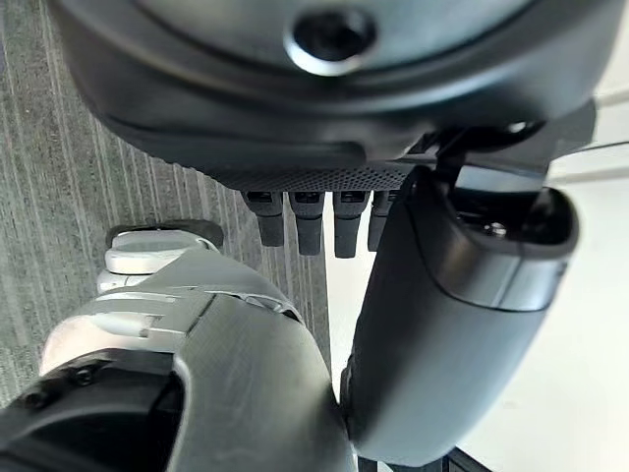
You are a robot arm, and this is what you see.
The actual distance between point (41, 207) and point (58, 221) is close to 3.0 cm.
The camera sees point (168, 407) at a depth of 7.0 cm.
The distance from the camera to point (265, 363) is 9.2 cm.
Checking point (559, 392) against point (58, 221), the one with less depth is point (559, 392).
